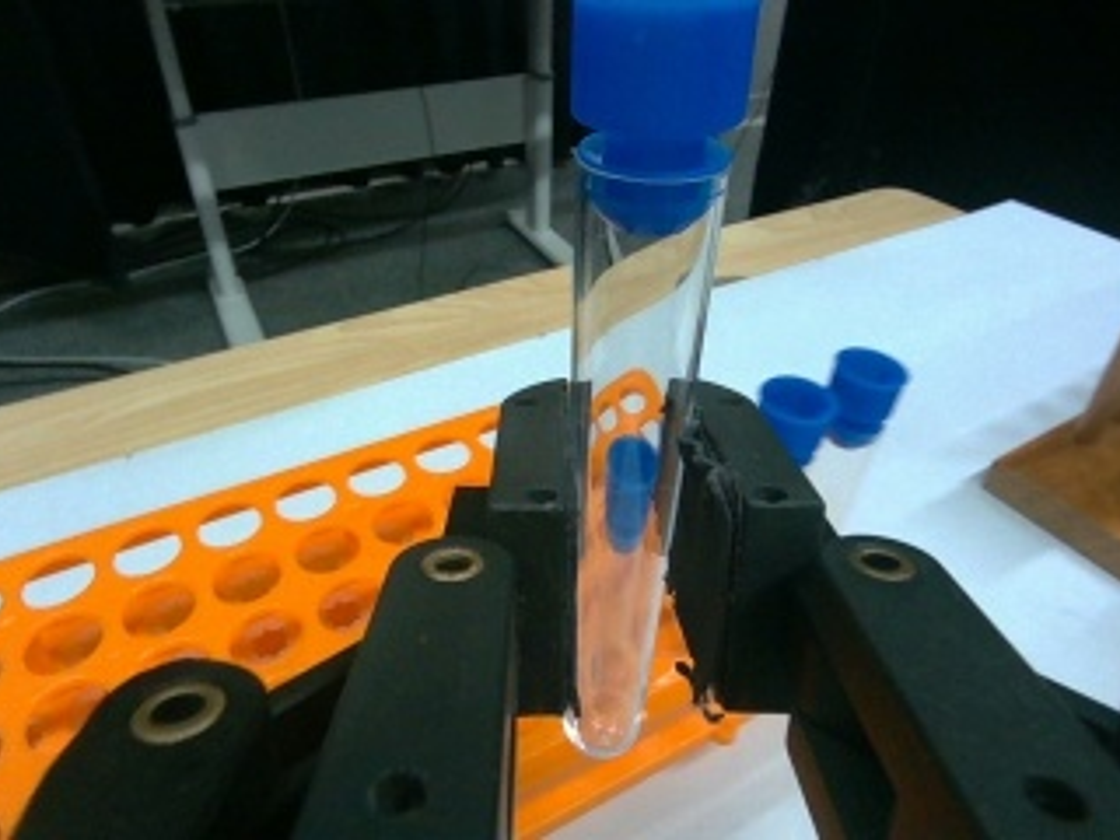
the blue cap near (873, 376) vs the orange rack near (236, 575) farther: the orange rack
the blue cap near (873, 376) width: 0.5 inches
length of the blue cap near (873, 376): 0.9 inches
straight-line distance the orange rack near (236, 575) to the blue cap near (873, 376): 6.8 inches
